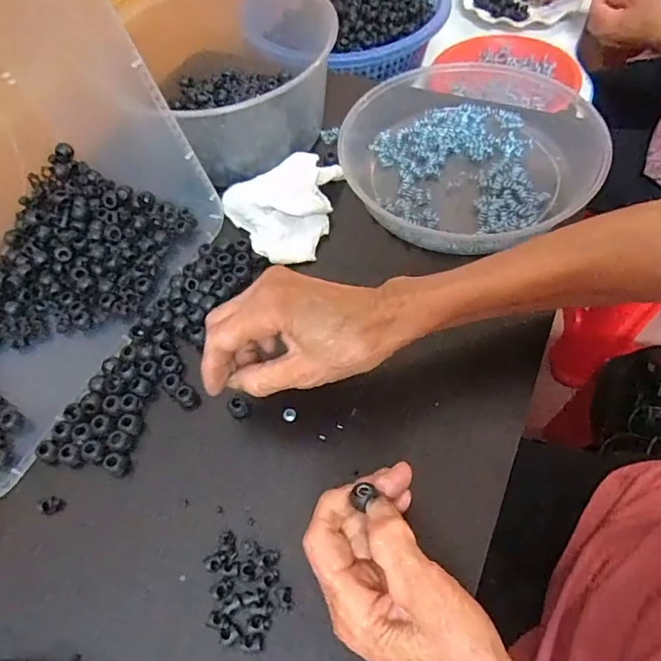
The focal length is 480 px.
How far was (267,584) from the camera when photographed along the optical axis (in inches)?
11.36

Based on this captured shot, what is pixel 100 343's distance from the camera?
0.387 meters

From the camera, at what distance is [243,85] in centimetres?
54.3

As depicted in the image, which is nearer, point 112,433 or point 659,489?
point 112,433

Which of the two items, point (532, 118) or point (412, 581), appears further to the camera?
point (532, 118)

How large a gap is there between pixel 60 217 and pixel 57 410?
17.9cm

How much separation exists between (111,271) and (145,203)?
0.262 feet

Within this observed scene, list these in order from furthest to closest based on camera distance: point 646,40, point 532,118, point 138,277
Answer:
point 646,40, point 532,118, point 138,277

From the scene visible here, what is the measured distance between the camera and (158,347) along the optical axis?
14.71 inches

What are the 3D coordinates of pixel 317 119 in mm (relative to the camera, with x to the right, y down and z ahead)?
(-14, -221, 504)

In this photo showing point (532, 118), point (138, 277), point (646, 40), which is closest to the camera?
point (138, 277)

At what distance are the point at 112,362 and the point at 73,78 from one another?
0.227m

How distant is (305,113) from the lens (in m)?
0.486

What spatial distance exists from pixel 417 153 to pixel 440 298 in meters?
0.243

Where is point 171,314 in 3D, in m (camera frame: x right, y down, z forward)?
(-0.128, -0.013, 0.388)

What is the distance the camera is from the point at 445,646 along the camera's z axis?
0.217 m

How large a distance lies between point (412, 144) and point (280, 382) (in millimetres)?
307

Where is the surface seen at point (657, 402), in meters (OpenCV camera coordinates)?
(0.473, 0.104, 0.697)

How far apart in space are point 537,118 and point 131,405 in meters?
0.457

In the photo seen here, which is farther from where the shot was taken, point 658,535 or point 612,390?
point 612,390

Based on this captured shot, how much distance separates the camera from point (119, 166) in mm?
446

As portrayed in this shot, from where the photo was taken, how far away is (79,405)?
1.163ft

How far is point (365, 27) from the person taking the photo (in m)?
0.645
